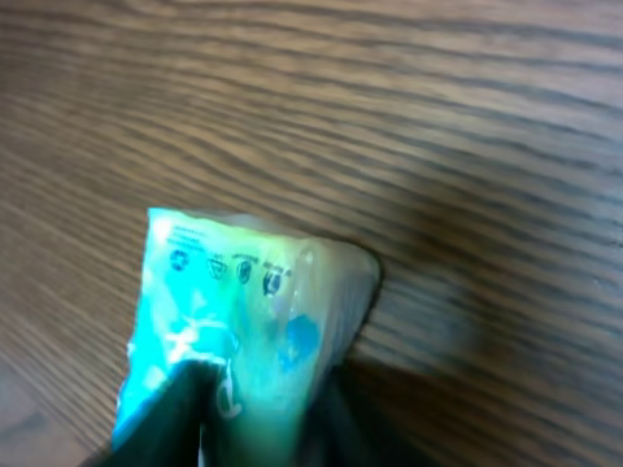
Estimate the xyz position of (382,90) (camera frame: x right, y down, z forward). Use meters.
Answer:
(0.017, -0.035, 0.103)

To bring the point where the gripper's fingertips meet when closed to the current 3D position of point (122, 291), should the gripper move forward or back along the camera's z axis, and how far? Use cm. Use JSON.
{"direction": "forward", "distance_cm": 3.6}

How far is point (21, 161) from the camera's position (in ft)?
0.514

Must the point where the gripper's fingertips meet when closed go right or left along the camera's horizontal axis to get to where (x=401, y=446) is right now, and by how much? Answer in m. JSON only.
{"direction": "right", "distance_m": 0.021}

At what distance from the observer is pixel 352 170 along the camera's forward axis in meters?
0.104

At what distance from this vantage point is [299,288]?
78 mm

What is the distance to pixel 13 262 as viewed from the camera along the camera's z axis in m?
0.155

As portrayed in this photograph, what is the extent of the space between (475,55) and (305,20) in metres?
0.045

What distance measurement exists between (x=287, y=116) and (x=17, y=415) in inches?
5.82

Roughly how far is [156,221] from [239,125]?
0.041m

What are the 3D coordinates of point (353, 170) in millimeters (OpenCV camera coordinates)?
(10, -15, 104)

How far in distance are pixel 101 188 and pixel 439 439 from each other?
0.407ft

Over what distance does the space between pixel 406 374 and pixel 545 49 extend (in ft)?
0.245

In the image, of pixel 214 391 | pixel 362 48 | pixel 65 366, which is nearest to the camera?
pixel 214 391

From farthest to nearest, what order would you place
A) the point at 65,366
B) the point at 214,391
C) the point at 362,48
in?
the point at 65,366 > the point at 362,48 > the point at 214,391

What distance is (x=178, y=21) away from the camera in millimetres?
130

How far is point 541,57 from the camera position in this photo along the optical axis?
91mm

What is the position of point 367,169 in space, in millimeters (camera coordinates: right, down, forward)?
(13, -15, 103)

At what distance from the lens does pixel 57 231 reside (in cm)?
14.5

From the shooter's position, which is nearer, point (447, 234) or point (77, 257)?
point (447, 234)

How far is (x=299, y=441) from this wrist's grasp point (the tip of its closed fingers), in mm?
21

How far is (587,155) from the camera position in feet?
0.283

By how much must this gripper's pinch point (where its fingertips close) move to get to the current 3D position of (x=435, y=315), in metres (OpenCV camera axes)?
(0.036, -0.016, 0.000)

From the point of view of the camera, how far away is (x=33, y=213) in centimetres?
15.2

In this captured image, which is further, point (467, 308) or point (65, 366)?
point (65, 366)

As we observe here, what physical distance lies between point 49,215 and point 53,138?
30mm

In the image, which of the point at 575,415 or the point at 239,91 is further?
the point at 239,91
